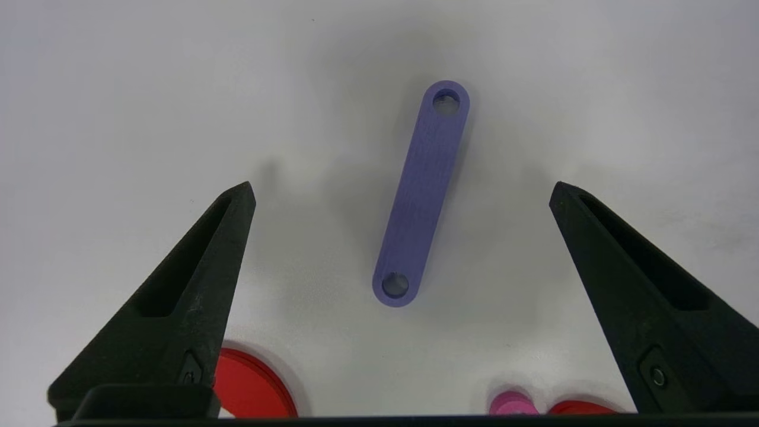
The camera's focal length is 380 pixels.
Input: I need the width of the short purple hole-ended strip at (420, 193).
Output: 1.8 centimetres
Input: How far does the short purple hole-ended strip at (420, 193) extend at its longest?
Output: 8.8 centimetres
